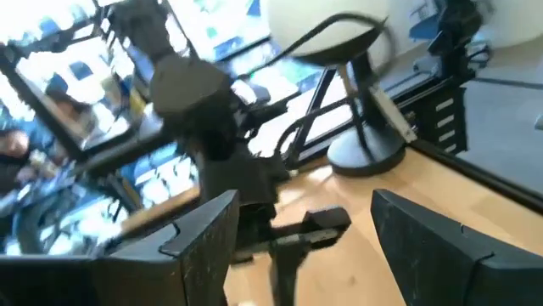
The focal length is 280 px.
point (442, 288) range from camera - 68 millimeters
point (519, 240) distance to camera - 322 millimeters
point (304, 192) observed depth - 564 millimeters
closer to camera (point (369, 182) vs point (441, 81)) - point (369, 182)
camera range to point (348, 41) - 398 millimeters
